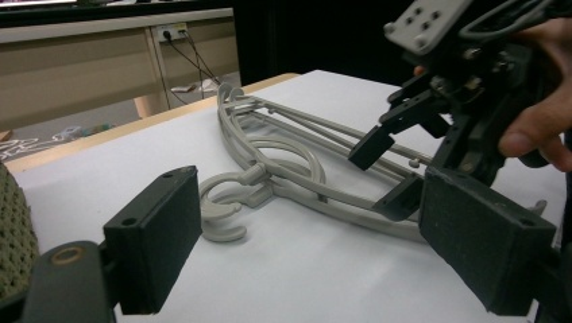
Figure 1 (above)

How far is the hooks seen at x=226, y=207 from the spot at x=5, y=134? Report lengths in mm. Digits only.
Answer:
2536
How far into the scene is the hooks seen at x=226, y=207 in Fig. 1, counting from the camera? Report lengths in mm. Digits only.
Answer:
273
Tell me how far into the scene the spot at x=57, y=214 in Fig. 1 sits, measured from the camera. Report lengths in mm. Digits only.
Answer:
299
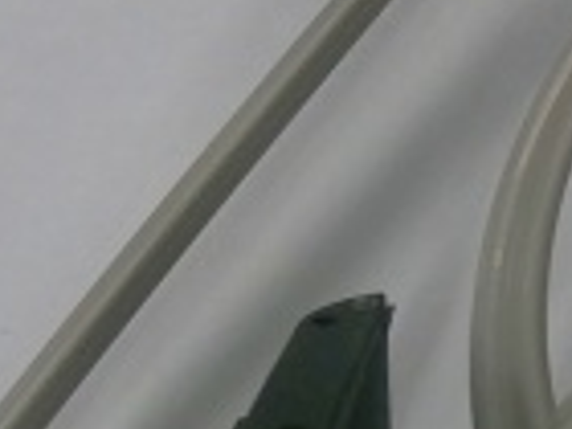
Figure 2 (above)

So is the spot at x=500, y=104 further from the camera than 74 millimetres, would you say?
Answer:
yes
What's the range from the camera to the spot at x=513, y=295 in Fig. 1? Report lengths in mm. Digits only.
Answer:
66
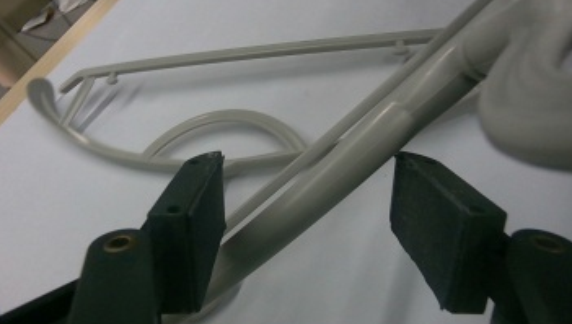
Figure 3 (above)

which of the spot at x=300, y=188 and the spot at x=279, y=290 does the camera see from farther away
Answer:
spot at x=279, y=290
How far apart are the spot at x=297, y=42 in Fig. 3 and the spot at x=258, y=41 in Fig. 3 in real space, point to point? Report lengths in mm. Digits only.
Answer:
45
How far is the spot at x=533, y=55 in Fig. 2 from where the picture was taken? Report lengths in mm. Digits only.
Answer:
184
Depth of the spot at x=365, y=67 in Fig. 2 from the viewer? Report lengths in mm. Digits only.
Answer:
199
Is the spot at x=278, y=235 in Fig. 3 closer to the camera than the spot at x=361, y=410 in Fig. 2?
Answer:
no
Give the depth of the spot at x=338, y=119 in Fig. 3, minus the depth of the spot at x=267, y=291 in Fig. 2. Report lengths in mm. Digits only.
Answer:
50
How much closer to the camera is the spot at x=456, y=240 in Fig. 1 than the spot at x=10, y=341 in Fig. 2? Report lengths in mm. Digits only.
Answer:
119
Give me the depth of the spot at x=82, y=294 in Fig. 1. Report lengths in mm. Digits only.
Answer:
52
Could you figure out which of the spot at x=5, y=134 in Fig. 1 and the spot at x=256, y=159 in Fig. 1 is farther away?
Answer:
spot at x=5, y=134 in Fig. 1
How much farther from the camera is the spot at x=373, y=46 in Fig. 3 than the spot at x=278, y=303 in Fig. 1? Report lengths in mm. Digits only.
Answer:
45
